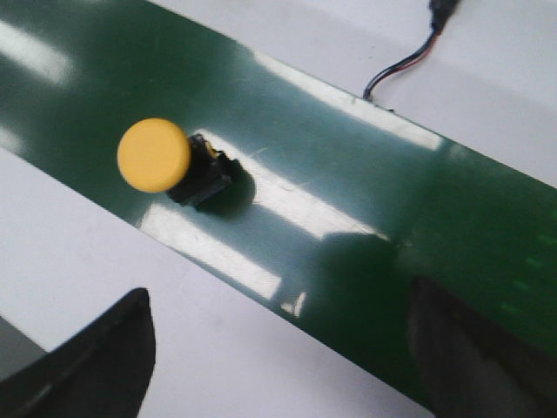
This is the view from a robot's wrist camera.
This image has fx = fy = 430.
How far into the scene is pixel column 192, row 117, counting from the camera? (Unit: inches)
around 11.5 inches
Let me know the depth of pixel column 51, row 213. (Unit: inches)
around 15.1 inches
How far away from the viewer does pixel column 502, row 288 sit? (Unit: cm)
around 24.6 centimeters
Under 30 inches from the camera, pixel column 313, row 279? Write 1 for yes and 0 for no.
1
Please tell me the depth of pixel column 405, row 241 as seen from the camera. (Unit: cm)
around 25.8 centimeters
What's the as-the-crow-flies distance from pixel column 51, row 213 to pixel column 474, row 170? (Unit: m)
around 0.342 meters
